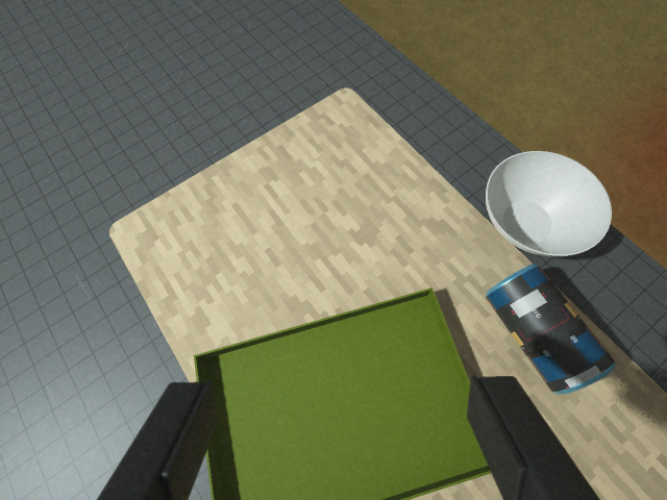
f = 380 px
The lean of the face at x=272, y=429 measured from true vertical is 90°.
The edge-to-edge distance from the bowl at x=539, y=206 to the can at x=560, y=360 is 12 millimetres.
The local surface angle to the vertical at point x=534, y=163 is 27°.
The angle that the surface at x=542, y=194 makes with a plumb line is 43°.
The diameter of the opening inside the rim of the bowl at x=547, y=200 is 135 millimetres.
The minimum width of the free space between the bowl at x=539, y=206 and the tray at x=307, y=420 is 100 millimetres.
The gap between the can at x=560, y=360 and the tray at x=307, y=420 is 53 millimetres.
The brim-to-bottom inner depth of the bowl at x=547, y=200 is 54 millimetres.
